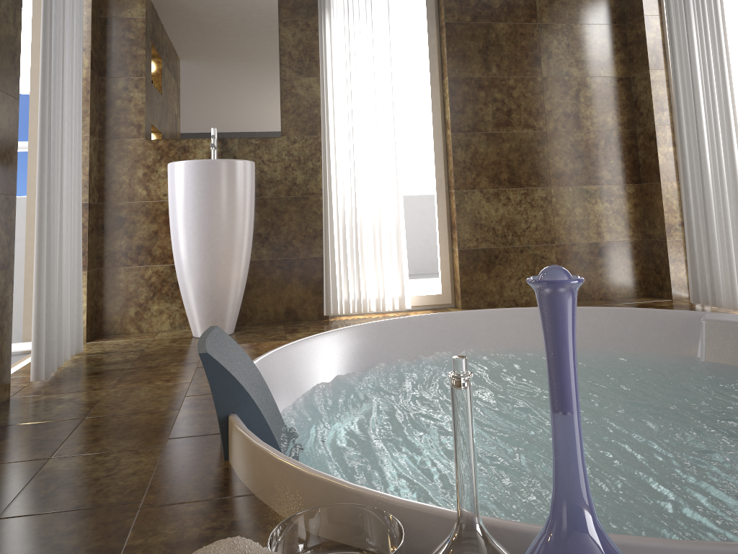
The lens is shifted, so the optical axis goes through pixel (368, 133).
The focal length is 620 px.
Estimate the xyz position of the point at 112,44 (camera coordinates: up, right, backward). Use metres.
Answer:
(0.51, -1.48, -3.60)

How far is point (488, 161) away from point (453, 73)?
59 cm

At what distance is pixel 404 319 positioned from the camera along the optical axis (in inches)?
90.1

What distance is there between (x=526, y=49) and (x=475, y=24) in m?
0.37

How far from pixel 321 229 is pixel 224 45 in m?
1.23

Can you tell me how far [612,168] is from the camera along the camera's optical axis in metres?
4.04

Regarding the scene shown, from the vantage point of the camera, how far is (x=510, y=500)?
3.59 ft

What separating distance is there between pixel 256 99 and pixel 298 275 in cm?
106

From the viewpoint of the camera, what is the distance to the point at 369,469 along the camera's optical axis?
1251mm

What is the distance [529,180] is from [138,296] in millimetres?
2416

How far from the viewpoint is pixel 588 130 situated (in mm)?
4045

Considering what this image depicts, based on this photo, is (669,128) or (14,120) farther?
(669,128)

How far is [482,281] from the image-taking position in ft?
12.4

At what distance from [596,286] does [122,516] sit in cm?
327

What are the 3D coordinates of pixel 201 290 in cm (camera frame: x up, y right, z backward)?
(-79, -84, -314)

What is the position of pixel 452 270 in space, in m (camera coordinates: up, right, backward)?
(-0.86, 0.52, -3.89)

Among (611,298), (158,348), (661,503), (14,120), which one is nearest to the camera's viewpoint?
(661,503)

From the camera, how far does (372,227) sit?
3.67 metres

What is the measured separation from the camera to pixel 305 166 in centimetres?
370

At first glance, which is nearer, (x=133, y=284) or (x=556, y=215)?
(x=133, y=284)

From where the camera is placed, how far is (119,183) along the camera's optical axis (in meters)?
3.50

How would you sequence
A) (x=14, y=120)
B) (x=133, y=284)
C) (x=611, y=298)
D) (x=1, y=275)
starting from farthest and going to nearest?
(x=611, y=298)
(x=133, y=284)
(x=14, y=120)
(x=1, y=275)
